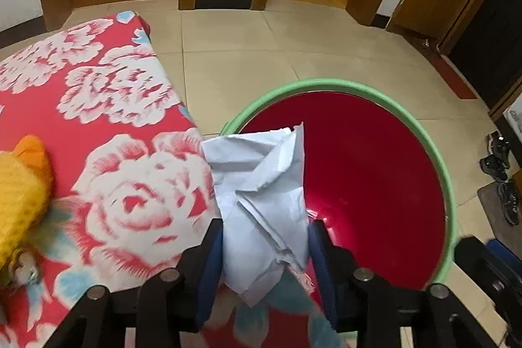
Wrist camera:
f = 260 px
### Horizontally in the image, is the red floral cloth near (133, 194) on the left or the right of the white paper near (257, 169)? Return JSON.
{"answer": "left"}

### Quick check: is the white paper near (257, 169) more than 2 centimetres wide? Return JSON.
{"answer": true}

